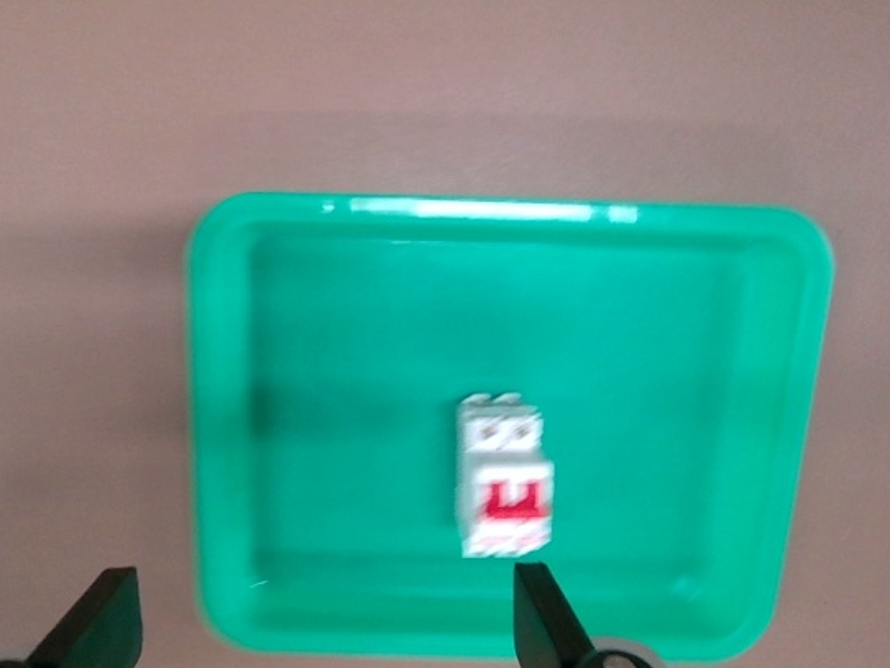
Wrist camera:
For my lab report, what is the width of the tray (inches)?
13.2 inches

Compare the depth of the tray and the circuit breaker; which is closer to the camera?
The circuit breaker

